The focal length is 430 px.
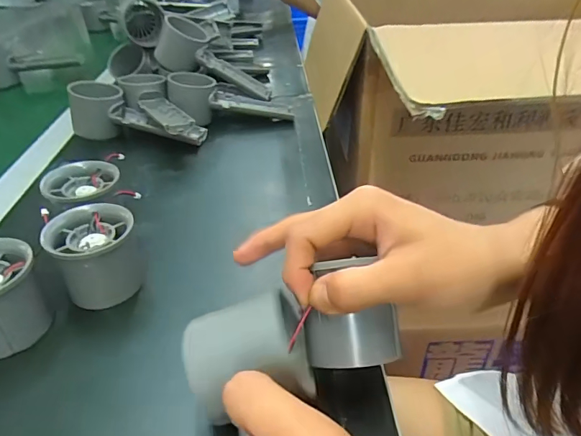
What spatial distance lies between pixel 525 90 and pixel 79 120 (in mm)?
528

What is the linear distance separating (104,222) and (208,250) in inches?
3.59

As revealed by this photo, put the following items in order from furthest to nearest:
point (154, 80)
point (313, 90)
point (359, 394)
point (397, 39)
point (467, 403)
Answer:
point (313, 90) > point (154, 80) > point (397, 39) > point (467, 403) > point (359, 394)

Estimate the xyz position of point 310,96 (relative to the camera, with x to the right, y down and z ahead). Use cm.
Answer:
(3.0, -18.0, 63.7)

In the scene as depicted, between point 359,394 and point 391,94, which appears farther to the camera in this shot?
point 391,94

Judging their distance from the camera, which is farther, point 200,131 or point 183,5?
point 183,5

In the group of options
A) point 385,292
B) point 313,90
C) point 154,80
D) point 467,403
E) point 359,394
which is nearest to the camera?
point 385,292

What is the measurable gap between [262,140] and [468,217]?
0.999 feet

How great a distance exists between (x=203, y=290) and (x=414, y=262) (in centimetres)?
19.0

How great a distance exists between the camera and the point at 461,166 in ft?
1.817

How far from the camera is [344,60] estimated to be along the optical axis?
0.578 metres

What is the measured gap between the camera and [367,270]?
19.5cm

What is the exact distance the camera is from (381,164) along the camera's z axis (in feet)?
1.798

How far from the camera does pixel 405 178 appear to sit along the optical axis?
0.562 meters

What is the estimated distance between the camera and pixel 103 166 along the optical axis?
0.353m

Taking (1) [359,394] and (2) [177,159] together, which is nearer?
(1) [359,394]

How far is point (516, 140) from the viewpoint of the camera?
1.743ft

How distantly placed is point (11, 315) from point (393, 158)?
436 millimetres

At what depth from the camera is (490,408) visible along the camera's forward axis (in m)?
0.369

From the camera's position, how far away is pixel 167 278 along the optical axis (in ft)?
1.076

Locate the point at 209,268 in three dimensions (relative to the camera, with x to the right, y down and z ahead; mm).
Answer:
(-66, 41, 348)

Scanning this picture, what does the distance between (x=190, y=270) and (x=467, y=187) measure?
39.8 centimetres

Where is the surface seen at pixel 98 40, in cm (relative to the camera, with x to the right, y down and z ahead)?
(-46.0, -42.6, 102.9)
